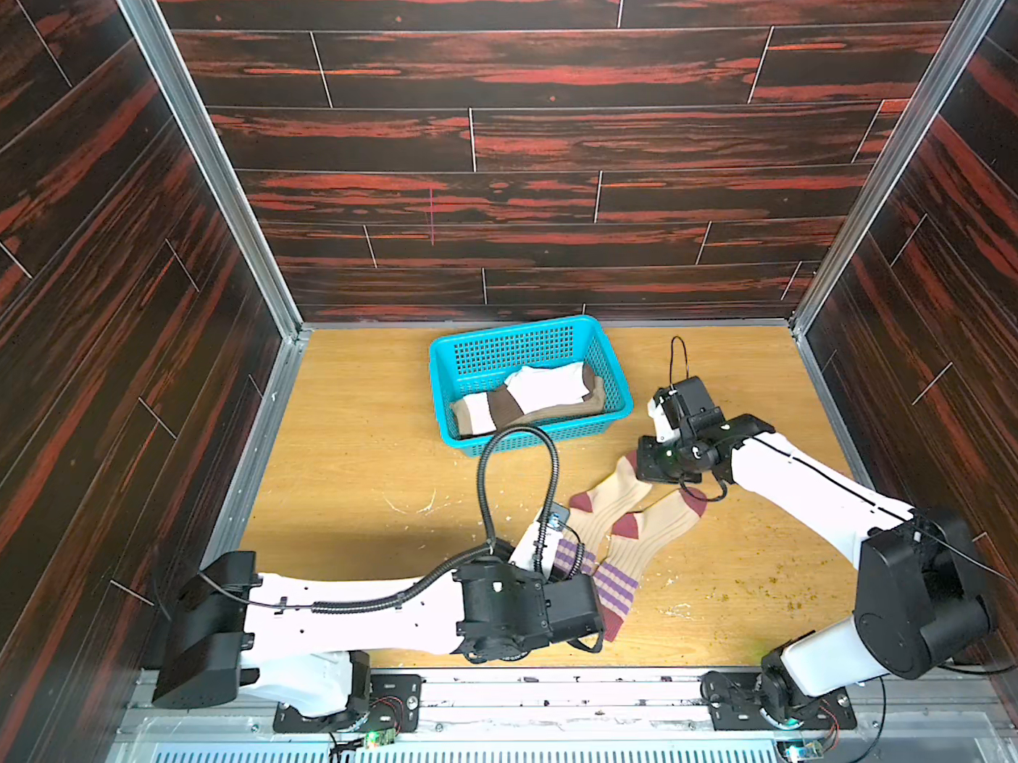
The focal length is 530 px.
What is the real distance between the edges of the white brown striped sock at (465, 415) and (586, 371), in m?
0.25
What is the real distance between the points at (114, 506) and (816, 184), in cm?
125.2
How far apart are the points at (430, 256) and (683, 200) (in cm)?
50.4
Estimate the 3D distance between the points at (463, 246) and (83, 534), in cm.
74.7
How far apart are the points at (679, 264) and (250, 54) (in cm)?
84.2
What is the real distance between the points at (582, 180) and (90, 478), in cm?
87.3
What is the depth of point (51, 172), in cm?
63.5
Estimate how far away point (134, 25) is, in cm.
75.3
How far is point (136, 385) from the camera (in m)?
0.77
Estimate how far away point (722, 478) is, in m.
0.64
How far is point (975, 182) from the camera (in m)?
0.78
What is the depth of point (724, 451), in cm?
61.8
